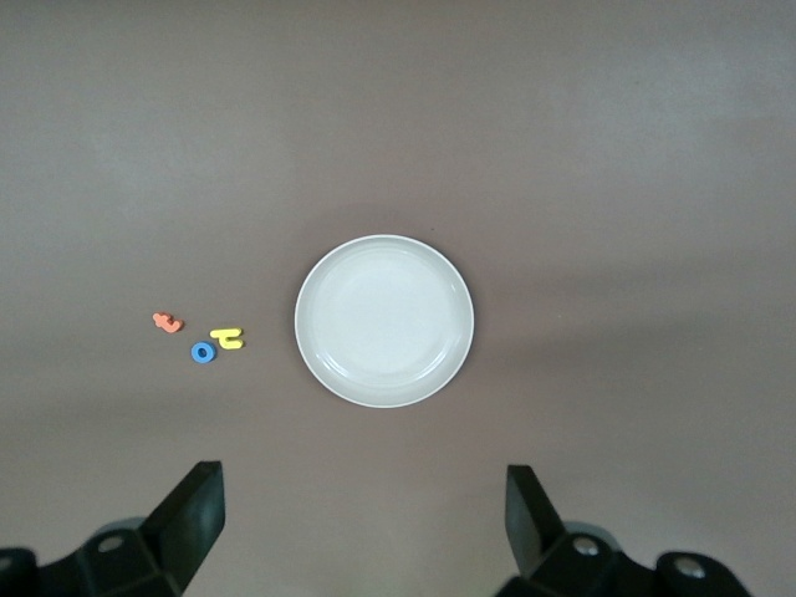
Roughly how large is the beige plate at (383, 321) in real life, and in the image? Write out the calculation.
Physical span ≈ 20.0 cm
Edges: (294, 322), (474, 322)
Span in the image = 474 − 294 = 180 px
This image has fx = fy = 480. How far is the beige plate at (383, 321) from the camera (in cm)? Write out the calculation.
Depth = focal length × physical span ÷ span in the image = 480 × 20.0 ÷ 180 = 53.3 cm
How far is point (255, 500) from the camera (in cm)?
60.2
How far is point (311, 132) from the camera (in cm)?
51.3
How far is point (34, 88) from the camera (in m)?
0.50
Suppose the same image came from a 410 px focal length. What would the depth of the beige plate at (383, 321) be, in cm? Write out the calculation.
Depth = focal length × physical span ÷ span in the image = 410 × 20.0 ÷ 180 = 45.6 cm
